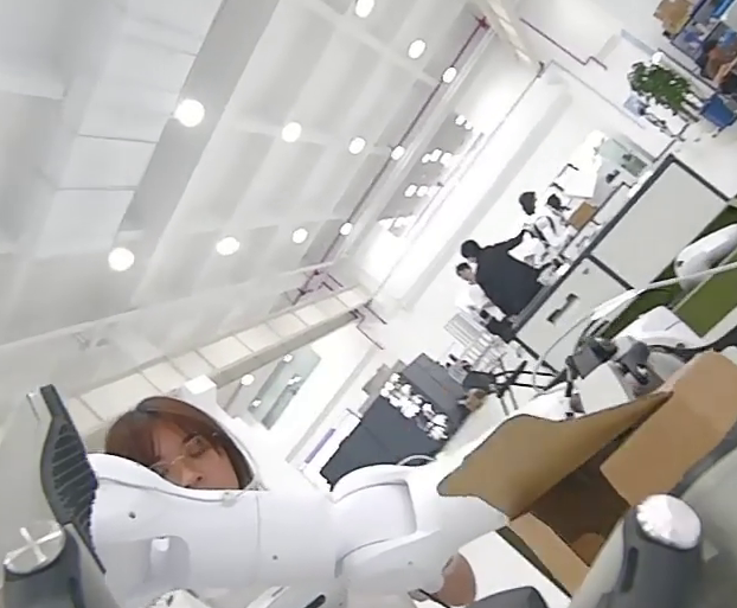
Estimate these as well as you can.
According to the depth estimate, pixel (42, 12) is 11.4 ft from the camera.
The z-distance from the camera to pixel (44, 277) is 14.6 ft.
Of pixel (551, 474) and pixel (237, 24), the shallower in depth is pixel (551, 474).
